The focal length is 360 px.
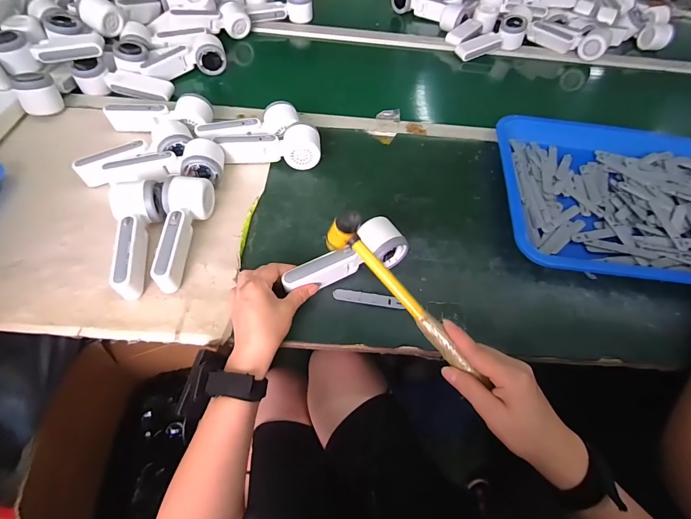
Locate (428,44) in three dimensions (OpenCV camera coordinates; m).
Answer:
(0.197, -0.510, 0.846)

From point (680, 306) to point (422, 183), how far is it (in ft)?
1.276

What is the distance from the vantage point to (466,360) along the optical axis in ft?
1.121

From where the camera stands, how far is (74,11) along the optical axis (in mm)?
677

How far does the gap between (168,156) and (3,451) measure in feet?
1.571

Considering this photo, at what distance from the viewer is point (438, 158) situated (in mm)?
618

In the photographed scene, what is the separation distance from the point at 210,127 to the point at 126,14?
356 mm

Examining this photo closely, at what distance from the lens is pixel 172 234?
44.6 centimetres

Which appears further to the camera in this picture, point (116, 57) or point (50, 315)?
point (116, 57)

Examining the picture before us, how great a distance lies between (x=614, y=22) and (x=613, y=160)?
22.96 inches

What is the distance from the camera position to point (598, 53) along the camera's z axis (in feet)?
2.762

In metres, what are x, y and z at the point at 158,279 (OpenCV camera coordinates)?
(-0.220, 0.024, 0.420)

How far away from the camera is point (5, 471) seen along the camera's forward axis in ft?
1.663

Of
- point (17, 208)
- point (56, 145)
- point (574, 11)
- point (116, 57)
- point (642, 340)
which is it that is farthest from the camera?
point (574, 11)

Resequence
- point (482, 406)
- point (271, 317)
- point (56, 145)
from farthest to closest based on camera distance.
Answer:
1. point (56, 145)
2. point (271, 317)
3. point (482, 406)

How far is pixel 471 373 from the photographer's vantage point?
34.0 centimetres

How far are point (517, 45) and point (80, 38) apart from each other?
925mm

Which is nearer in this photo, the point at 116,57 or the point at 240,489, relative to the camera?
the point at 240,489

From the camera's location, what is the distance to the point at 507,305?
0.478 m

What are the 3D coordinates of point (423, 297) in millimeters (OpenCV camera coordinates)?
(103, 50, 470)

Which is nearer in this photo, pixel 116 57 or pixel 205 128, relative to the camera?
pixel 205 128

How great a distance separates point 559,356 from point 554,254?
144mm

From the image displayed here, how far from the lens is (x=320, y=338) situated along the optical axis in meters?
0.438
